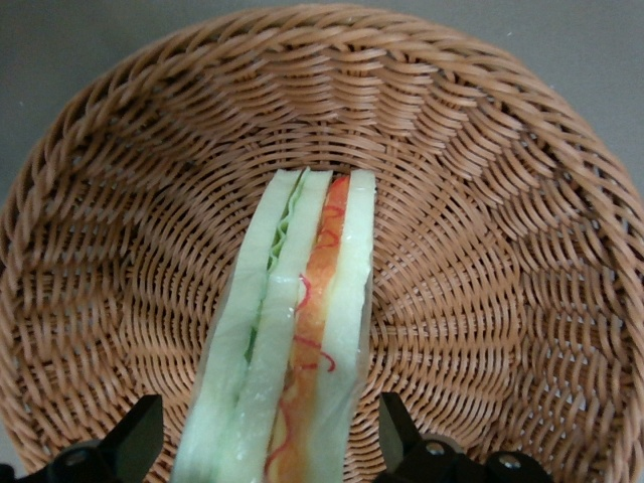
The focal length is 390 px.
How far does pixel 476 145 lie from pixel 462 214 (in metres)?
0.037

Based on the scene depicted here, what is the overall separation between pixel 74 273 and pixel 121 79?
0.320 ft

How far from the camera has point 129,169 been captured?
0.592ft

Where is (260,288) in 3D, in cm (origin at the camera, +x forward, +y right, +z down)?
(14.3, -2.4, 1.5)

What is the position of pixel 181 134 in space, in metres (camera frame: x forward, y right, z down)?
(0.180, -0.066, -0.052)

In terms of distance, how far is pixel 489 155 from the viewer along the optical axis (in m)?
0.169

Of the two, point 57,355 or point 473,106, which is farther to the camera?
point 57,355

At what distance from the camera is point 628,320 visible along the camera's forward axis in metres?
0.155

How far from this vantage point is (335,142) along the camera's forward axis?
0.191m

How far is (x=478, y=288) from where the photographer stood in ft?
0.651

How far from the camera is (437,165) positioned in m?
0.191

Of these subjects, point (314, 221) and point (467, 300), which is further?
point (467, 300)

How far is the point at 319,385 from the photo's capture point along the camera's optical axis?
12.4 cm

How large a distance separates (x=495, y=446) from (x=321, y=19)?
0.725 feet

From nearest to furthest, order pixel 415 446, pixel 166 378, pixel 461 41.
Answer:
1. pixel 415 446
2. pixel 461 41
3. pixel 166 378

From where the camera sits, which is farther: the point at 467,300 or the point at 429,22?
the point at 467,300

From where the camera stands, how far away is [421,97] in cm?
16.3

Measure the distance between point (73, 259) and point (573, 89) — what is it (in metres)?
0.258

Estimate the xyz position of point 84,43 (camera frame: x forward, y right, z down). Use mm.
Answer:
(203, -126, -106)

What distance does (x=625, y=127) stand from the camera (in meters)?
0.194

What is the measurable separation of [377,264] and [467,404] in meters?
0.091

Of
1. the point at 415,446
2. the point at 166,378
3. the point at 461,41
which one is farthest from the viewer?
the point at 166,378

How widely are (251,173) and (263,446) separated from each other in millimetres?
127
